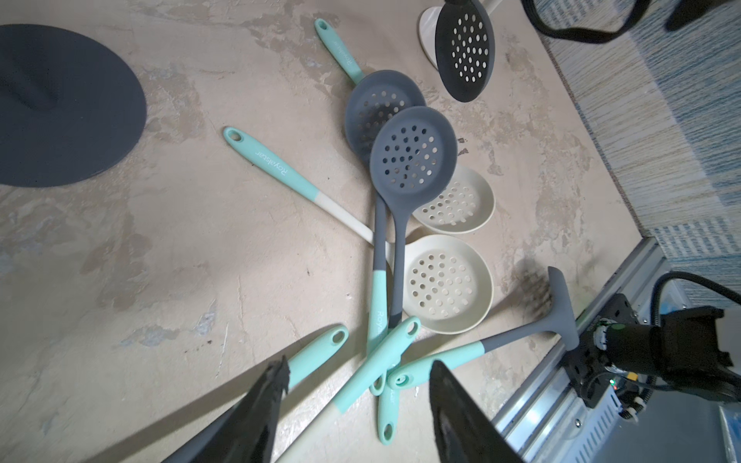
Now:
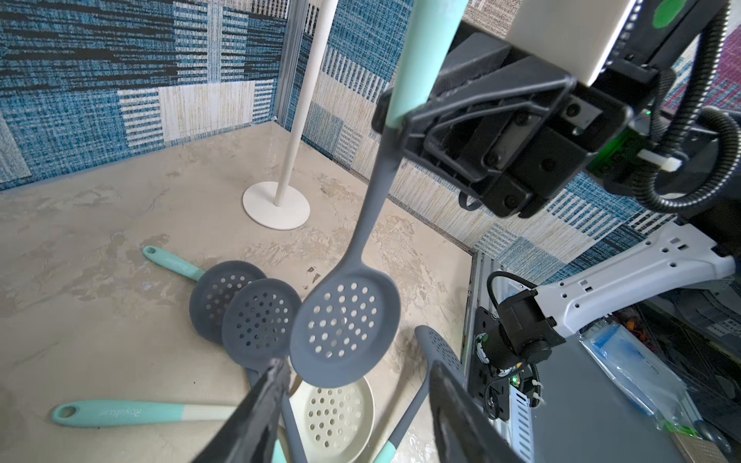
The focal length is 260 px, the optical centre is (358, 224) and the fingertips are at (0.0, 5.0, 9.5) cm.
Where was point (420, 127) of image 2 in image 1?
out of view
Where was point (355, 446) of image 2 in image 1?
[451, 324]
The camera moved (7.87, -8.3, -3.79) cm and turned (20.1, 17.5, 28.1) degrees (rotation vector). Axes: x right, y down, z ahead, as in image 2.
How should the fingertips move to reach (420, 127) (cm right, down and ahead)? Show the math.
Same point in image 1: out of view, so can't triangulate
Estimated depth ≈ 10.7 cm
Right of the camera ≈ 2.5 cm
Down from the camera ≈ -3.8 cm
From the fingertips = (right, down, depth) - fingertips = (2.5, -3.8, 10.7) - (0.0, 5.0, 9.5) = (2.5, -8.8, 1.2) cm
If I closed now, would that point be between the fingertips? no
